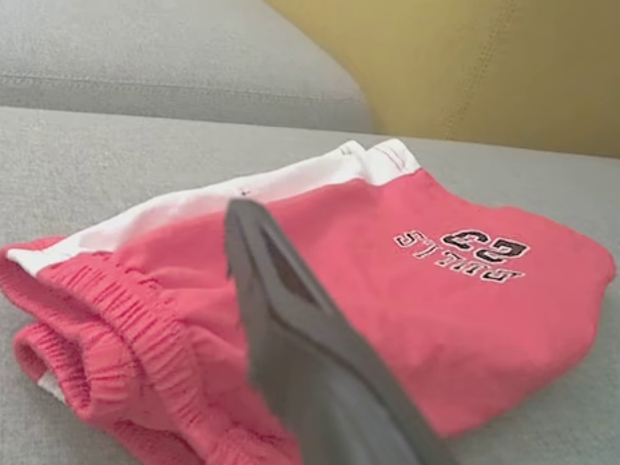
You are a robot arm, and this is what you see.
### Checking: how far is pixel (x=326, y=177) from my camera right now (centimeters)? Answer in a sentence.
In this image, the depth of pixel (x=326, y=177) is roughly 41.8 cm.

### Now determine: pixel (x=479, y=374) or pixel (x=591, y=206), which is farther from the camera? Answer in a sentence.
Between pixel (x=479, y=374) and pixel (x=591, y=206), the one lying at greater depth is pixel (x=591, y=206).

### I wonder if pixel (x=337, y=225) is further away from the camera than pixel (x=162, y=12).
no

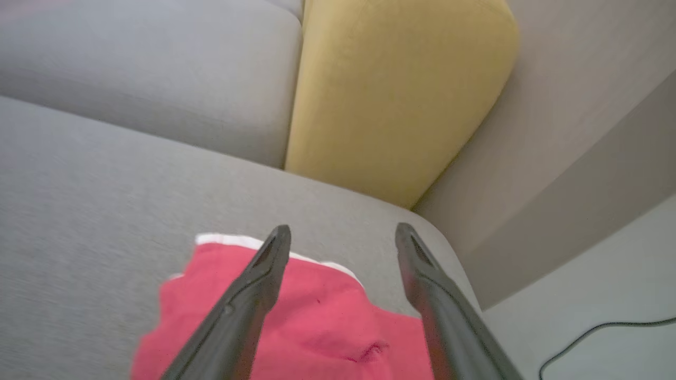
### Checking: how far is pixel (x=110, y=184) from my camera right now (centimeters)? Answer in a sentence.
In this image, the depth of pixel (x=110, y=184) is roughly 25.4 cm.

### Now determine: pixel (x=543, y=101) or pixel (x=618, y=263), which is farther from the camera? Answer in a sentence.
Between pixel (x=543, y=101) and pixel (x=618, y=263), the one lying at greater depth is pixel (x=618, y=263).

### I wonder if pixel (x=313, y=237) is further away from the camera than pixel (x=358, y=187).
no

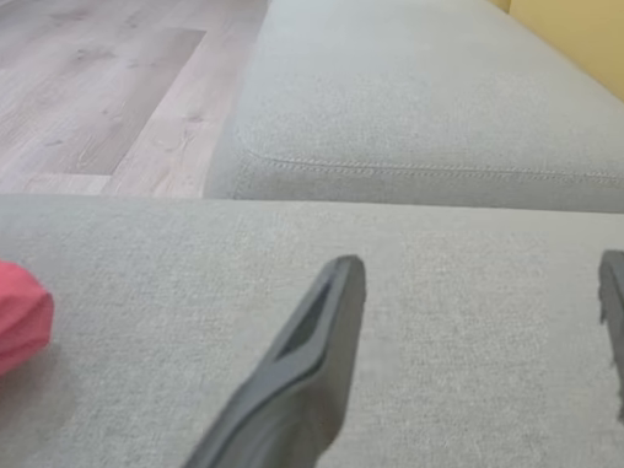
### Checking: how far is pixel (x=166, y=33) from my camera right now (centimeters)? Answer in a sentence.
In this image, the depth of pixel (x=166, y=33) is roughly 227.0 cm.

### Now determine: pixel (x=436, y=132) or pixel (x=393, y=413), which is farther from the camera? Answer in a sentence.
Between pixel (x=436, y=132) and pixel (x=393, y=413), the one lying at greater depth is pixel (x=436, y=132).

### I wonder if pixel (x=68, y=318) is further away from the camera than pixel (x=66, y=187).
no

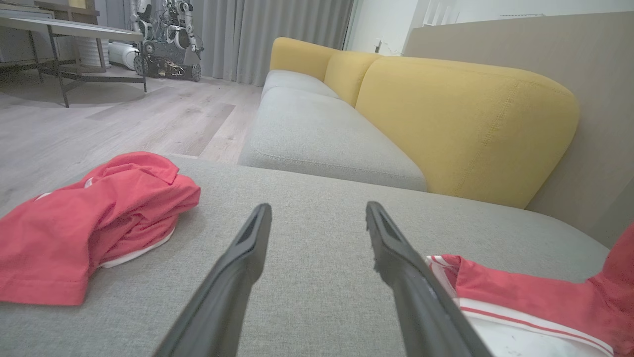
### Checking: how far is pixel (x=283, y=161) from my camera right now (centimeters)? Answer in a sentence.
In this image, the depth of pixel (x=283, y=161) is roughly 62.8 cm.

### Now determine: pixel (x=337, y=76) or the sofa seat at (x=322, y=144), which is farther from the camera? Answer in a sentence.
Between pixel (x=337, y=76) and the sofa seat at (x=322, y=144), the one lying at greater depth is pixel (x=337, y=76).

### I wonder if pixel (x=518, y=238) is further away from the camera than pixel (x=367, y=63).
no

